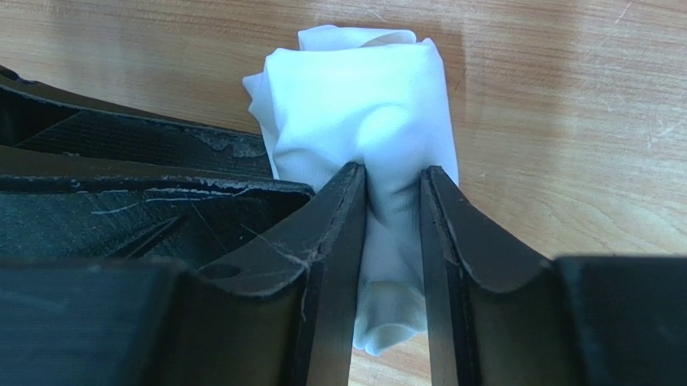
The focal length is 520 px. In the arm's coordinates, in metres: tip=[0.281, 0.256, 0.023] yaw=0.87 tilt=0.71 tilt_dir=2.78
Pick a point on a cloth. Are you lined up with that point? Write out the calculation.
Cloth: at (349, 93)
Where the gripper would land, going straight down: (388, 178)
Offset right in the picture ≈ -0.007 m
Offset up in the picture ≈ 0.027 m
Picture right, in the arm's axes = (cos(yaw), sin(yaw)) = (cos(0.87), sin(0.87)) = (0.645, 0.764)
Picture up, in the arm's axes = (-sin(yaw), cos(yaw)) = (-0.764, 0.645)
Move = offset right * picture right + offset up * picture up = -0.007 * (0.645, 0.764) + 0.027 * (-0.764, 0.645) = (-0.025, 0.012) m
Target = tip + move = (0.281, 0.256) + (-0.025, 0.012) = (0.256, 0.268) m
Length of the move = sqrt((-0.025)^2 + 0.012^2) = 0.028 m
Lined up (within 0.02 m)? 0.028 >= 0.02, so no
